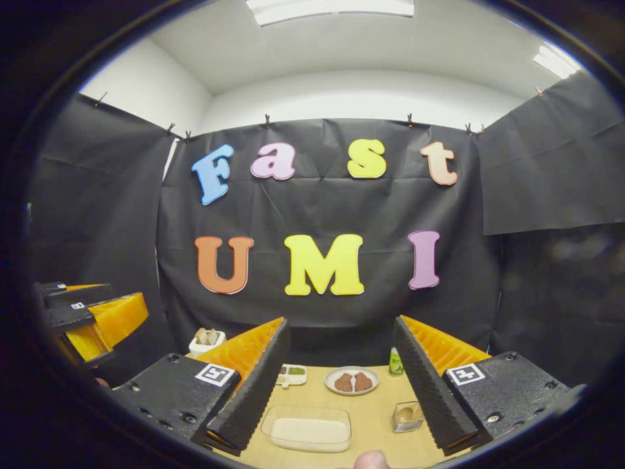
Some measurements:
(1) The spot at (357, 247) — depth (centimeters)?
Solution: 95.6 cm
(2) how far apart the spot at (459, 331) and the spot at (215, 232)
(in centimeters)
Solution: 134.6 cm
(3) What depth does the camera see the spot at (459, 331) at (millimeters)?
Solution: 786 mm
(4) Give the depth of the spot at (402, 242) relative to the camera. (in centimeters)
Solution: 93.0 cm
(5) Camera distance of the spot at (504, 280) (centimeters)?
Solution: 72.7 cm
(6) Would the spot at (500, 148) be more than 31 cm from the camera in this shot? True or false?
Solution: true
